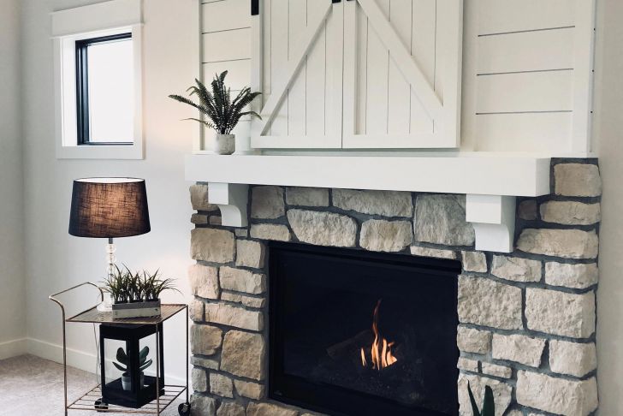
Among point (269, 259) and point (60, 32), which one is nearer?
point (269, 259)

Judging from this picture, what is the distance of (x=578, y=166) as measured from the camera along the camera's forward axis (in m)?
2.27

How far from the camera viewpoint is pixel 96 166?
157 inches

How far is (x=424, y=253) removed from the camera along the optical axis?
2.61 meters

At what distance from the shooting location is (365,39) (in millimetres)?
2693

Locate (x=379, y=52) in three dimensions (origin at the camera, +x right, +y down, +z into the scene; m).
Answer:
(0.28, -0.63, 2.66)

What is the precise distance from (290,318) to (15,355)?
2.38 m

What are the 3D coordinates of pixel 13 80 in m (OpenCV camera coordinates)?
(-1.98, -0.84, 4.32)

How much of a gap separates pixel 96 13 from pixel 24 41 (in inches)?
30.9

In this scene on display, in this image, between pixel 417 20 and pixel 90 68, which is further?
pixel 90 68

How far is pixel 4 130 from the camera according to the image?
14.1ft

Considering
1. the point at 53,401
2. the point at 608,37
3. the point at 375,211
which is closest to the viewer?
the point at 608,37

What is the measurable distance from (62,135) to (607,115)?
3.23 metres

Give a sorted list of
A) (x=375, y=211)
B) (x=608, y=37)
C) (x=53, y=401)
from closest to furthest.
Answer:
(x=608, y=37) < (x=375, y=211) < (x=53, y=401)

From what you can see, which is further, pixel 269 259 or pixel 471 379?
pixel 269 259

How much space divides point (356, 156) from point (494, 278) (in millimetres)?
774

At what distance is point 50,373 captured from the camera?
409 cm

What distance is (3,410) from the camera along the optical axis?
350cm

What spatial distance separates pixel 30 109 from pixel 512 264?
335cm

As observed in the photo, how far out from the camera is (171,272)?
3676 millimetres

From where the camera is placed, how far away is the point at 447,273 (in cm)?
263

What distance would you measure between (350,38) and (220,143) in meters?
0.75

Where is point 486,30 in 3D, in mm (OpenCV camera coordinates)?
(655, -665, 2438)
